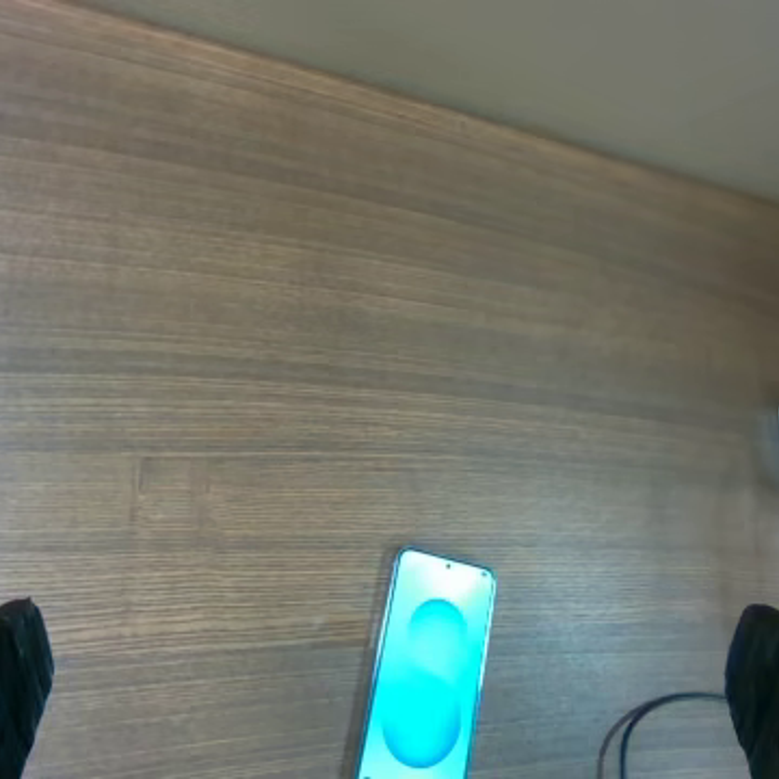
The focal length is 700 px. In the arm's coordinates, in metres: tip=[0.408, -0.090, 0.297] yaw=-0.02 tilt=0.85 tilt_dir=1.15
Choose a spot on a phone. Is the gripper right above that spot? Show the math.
Phone: pixel (433, 635)
Spot straight below the gripper: (152, 616)
Error right in the picture ≈ 0.162 m
Error up in the picture ≈ -0.008 m
Picture right, in the arm's axes = (cos(yaw), sin(yaw)) = (cos(-0.02), sin(-0.02)) = (1.000, -0.020)
Picture up, in the arm's axes = (-sin(yaw), cos(yaw)) = (0.020, 1.000)
Move = error right * picture right + error up * picture up = 0.162 * (1.000, -0.020) + (-0.008) * (0.020, 1.000) = (0.162, -0.011) m
Goal = tip + move = (0.408, -0.090) + (0.162, -0.011) = (0.570, -0.101) m
Distance to move = sqrt(0.162^2 + (-0.011)^2) = 0.162 m
Lined up (within 0.02 m)? 0.162 >= 0.02, so no
